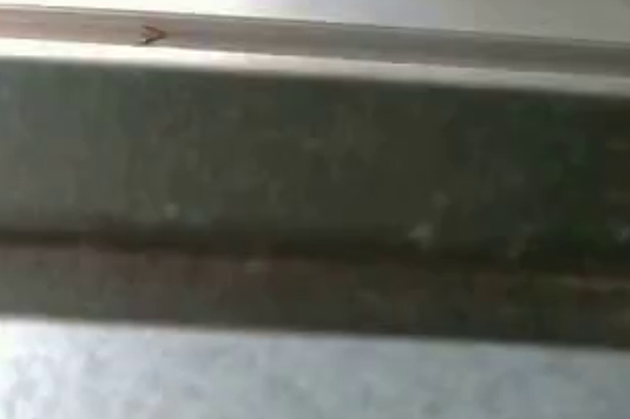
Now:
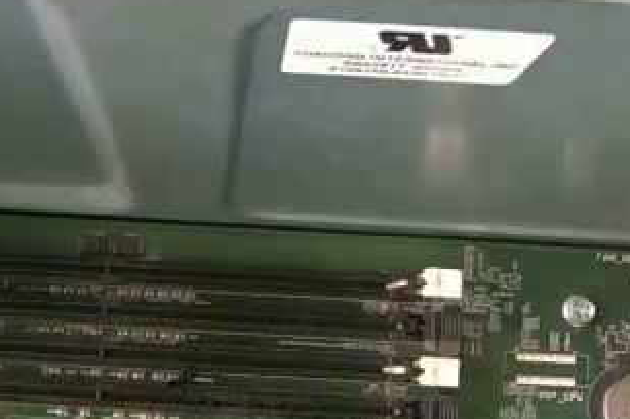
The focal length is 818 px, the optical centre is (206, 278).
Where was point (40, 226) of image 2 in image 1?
hidden
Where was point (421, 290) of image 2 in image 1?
out of view
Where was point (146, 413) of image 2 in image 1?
out of view
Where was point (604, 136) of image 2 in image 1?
out of view
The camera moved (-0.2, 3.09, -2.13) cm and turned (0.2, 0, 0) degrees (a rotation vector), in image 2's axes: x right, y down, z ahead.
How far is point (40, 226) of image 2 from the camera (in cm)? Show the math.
In image 1: hidden, so can't triangulate
Estimated depth ~ 20.6 cm
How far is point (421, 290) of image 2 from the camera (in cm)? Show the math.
In image 1: out of view, so can't triangulate
Estimated depth ~ 19.2 cm
